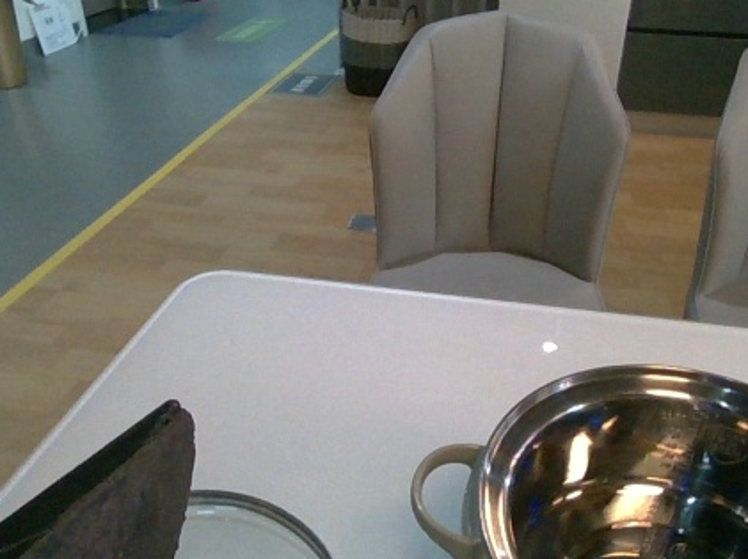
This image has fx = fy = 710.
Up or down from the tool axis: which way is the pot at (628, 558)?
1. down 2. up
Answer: 1
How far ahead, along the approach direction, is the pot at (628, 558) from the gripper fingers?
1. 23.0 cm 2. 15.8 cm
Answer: 1
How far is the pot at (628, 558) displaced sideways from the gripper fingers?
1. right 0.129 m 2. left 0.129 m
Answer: 1
